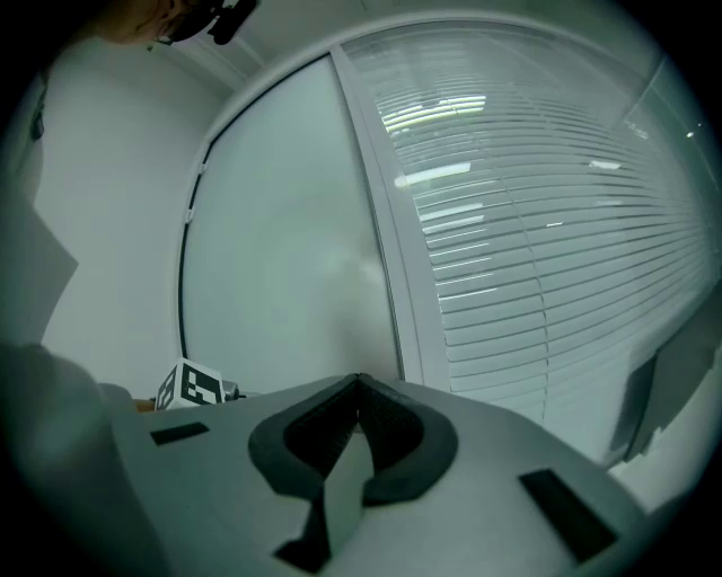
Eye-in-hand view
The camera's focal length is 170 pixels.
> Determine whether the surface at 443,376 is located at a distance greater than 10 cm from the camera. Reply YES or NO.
YES
